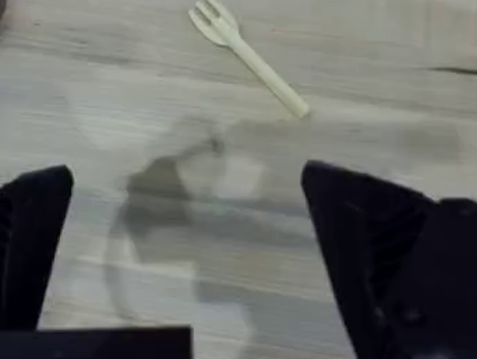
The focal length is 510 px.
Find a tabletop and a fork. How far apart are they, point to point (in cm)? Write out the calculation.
Tabletop: at (456, 20), depth ~ 36.5 cm
Fork: at (250, 53), depth ~ 36.3 cm
Difference across the image ~ 15.0 cm
Depth difference = 36.5 - 36.3 = 0.2 cm
Straight-line distance = sqrt(difference across the image**2 + depth difference**2) = sqrt(15.0**2 + 0.2**2) = 15.0 cm
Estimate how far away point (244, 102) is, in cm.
37.0
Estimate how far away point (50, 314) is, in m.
0.375
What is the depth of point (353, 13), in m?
0.368
